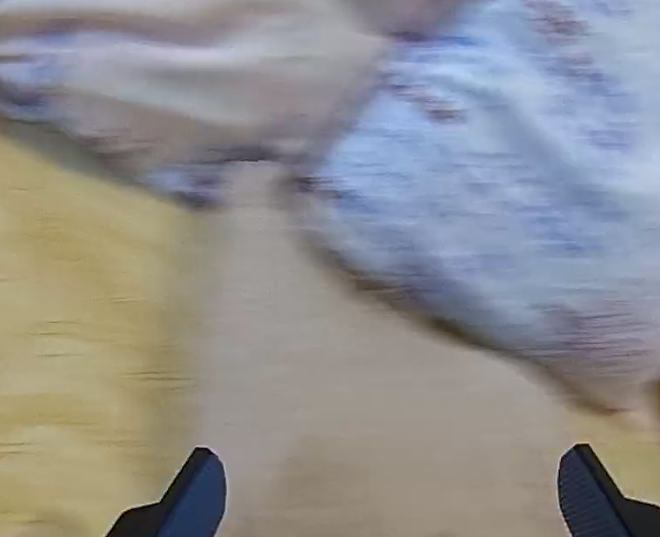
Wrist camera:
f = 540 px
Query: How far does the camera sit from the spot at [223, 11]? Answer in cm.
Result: 19.3
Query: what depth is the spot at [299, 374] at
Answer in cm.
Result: 23.4
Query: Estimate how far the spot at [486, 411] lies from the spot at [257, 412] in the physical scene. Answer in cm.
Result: 15.7
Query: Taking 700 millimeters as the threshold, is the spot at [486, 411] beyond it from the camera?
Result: No.
